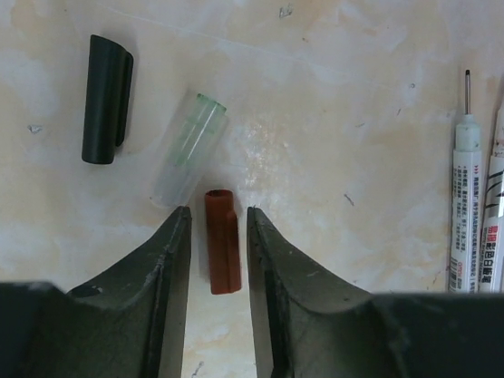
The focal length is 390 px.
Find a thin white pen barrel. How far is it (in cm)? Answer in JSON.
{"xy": [467, 159], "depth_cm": 17.2}
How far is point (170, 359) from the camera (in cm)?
8.9
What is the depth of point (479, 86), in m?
0.176
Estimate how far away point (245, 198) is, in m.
0.159
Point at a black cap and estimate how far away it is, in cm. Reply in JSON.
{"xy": [109, 73], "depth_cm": 12.8}
